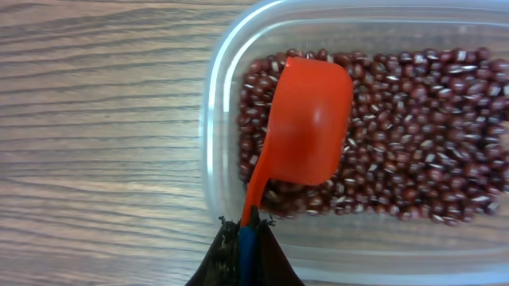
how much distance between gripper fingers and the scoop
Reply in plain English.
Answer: Close to 6.5 centimetres.
